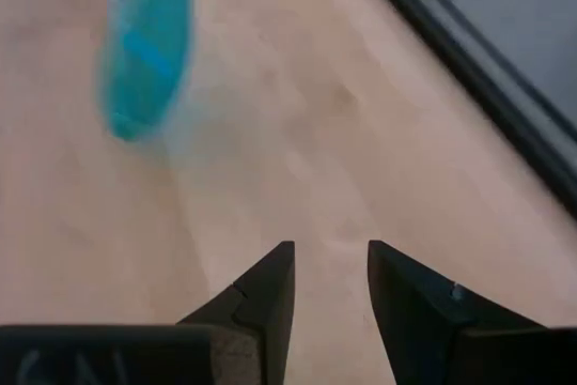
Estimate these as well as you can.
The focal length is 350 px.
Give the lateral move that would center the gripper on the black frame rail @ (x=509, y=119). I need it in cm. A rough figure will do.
right: 19
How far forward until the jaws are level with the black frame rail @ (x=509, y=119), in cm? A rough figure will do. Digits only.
23
